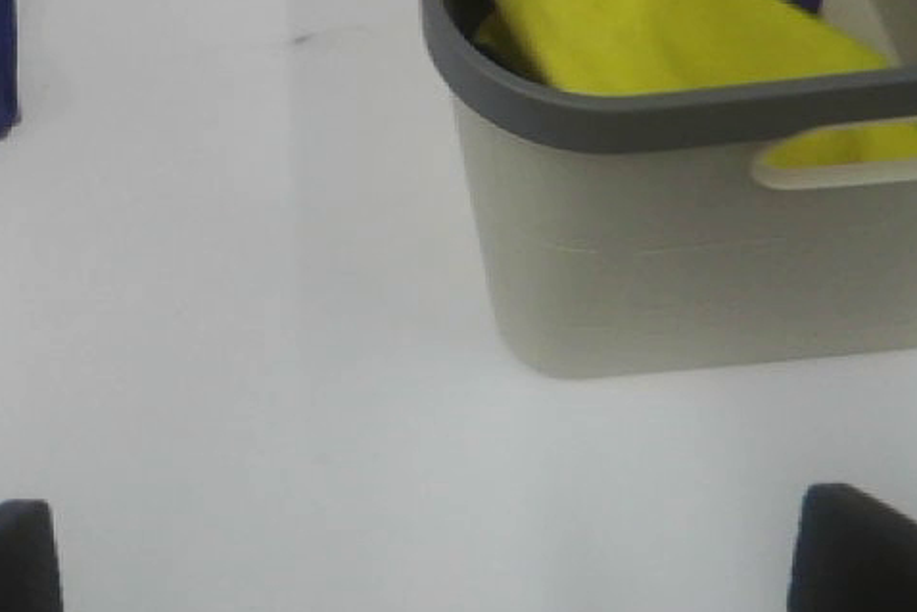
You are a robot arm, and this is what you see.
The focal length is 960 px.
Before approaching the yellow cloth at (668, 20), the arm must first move 113 millimetres right and 42 millimetres up.
